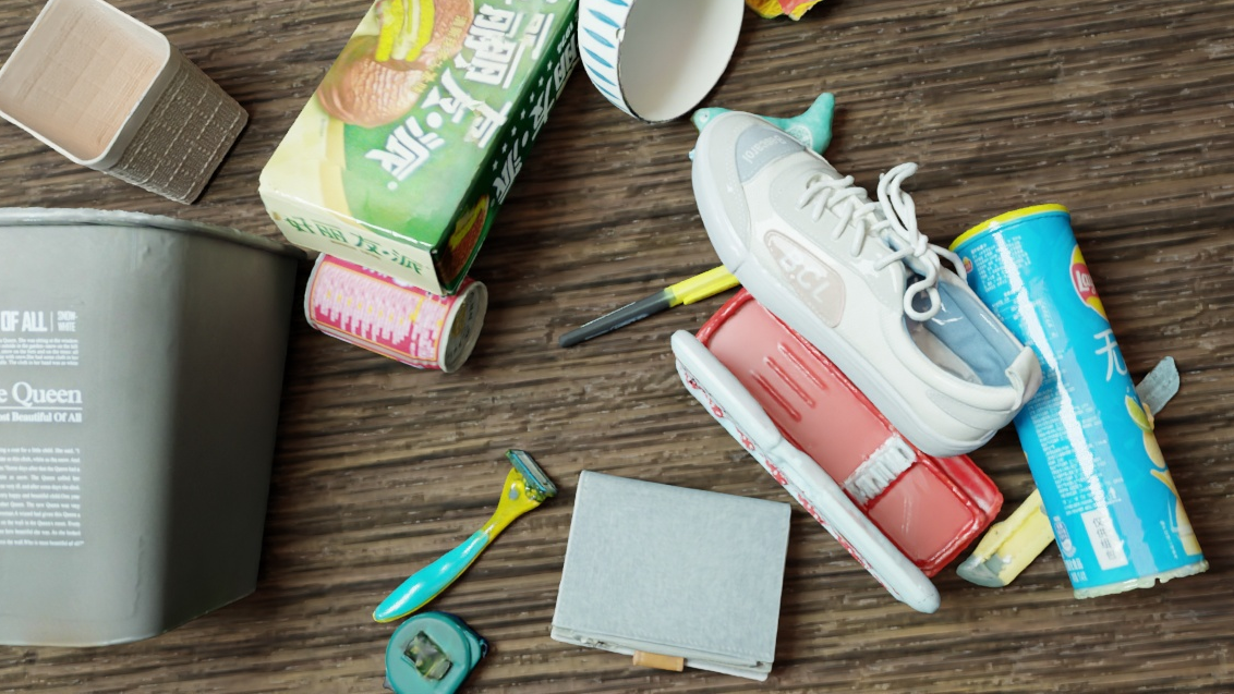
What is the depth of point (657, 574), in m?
0.58
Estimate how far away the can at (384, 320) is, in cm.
62.3
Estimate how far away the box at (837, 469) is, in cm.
57.0
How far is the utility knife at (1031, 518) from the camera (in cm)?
59.5
